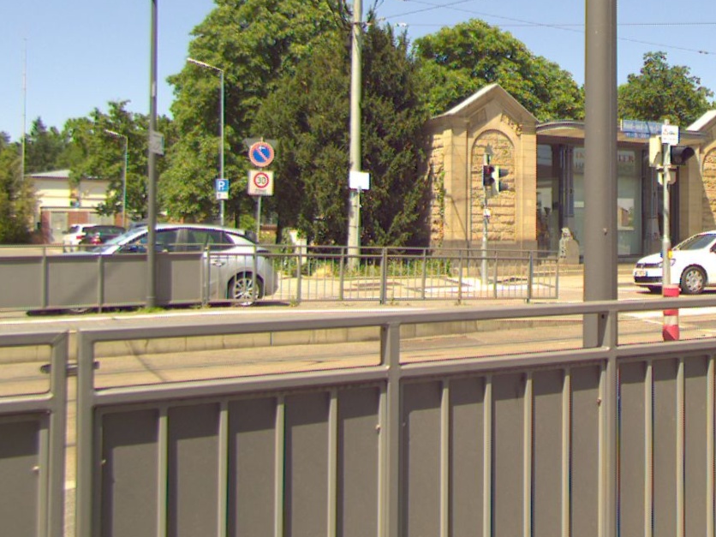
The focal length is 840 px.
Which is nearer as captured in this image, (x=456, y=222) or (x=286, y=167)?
(x=456, y=222)

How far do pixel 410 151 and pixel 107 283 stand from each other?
14.5 metres

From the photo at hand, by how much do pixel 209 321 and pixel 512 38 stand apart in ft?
120

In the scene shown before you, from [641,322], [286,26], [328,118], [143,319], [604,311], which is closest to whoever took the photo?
[143,319]

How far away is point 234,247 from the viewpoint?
1338 centimetres

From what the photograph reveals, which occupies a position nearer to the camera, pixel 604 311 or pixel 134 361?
pixel 134 361

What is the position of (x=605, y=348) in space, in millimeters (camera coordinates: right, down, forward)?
(2948, 923, 9802)

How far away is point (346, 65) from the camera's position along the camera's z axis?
2399cm

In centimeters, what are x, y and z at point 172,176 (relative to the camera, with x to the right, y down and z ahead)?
(-820, -405, 3996)

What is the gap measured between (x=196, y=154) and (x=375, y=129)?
16194mm

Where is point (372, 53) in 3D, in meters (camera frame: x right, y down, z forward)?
(0.44, -5.91, 24.10)

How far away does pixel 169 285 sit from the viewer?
1314 cm

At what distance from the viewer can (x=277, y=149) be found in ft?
78.8

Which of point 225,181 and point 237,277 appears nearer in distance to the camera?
point 237,277

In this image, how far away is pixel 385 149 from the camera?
77.9 ft

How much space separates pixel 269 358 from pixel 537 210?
20777 mm

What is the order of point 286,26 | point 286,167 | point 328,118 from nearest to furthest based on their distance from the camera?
1. point 328,118
2. point 286,167
3. point 286,26

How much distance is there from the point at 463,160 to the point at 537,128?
111 inches

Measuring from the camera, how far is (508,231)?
24.5 metres

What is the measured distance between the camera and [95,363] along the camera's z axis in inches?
375

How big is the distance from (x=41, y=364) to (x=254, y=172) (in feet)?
43.0

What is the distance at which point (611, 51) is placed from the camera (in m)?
2.52

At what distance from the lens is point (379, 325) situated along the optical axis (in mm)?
11475
